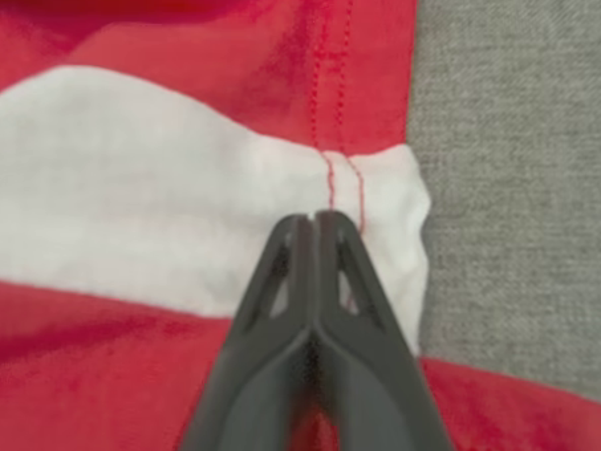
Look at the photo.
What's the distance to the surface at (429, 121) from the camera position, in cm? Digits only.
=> 12.3
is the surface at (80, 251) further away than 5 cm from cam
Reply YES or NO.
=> YES
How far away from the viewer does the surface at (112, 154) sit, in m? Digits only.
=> 0.122
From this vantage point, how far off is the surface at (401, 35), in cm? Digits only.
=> 12.9
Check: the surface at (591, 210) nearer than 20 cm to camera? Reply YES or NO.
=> YES
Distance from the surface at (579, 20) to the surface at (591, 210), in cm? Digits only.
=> 4.0
